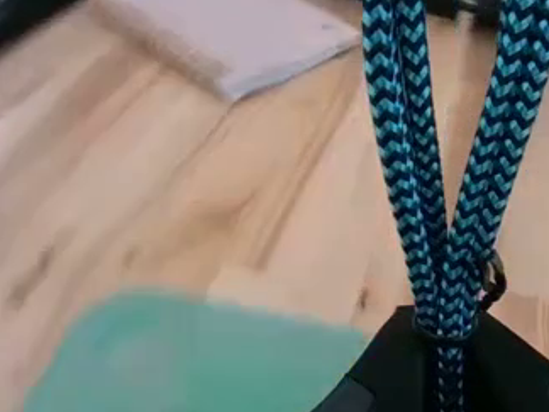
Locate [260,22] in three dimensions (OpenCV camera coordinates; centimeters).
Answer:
(-0.9, -14.0, 44.0)

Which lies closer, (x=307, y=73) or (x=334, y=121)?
(x=334, y=121)

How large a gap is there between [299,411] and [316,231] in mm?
102

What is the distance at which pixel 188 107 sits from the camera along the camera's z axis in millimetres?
380

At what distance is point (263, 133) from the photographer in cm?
35.9

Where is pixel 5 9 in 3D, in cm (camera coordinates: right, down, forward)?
(-18.9, -14.1, 44.6)

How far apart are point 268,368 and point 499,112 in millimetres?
188

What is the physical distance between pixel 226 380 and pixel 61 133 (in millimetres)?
201

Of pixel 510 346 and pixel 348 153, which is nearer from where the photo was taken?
pixel 510 346

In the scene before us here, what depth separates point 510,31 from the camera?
0.071 m

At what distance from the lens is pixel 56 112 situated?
377mm

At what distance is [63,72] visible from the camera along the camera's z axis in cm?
41.0

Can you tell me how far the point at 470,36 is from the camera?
17.81 inches

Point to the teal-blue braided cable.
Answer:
(432, 180)

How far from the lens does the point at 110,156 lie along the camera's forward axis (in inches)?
13.57

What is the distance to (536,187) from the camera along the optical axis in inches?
12.45

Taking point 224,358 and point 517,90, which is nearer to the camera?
point 517,90

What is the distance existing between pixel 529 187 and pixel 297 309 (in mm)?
167
